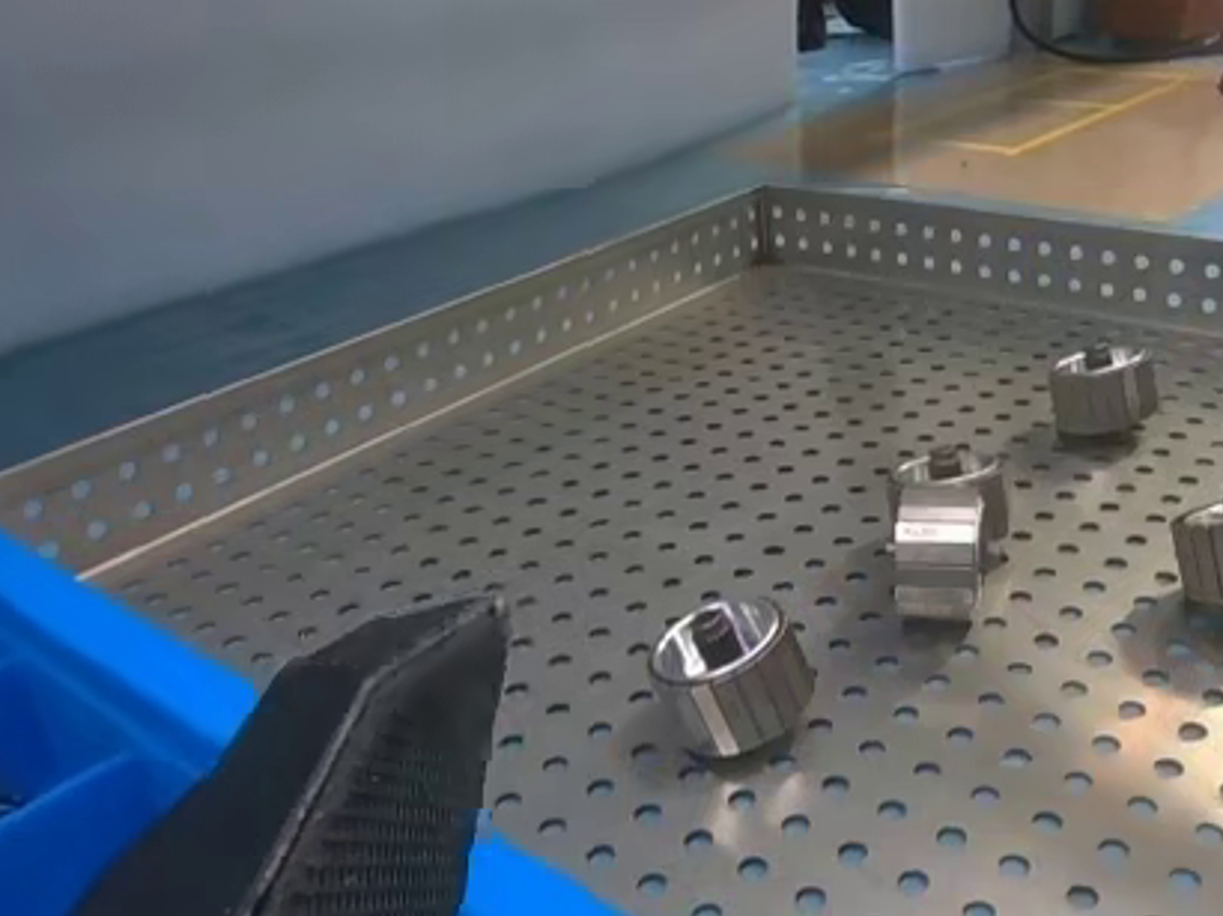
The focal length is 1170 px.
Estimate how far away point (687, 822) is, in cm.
25.5
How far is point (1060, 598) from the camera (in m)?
0.321
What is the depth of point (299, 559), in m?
0.373
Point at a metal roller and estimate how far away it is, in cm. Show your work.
Pixel: (729, 669)
Edges: (698, 609), (766, 745)
Apparent size = √((766 − 698)² + (745 − 609)²) = 152 px
Physical size ≈ 3.7 cm
Distance from the camera = focal length × physical size ÷ apparent size = 1170 × 3.7 ÷ 152 = 28.5 cm
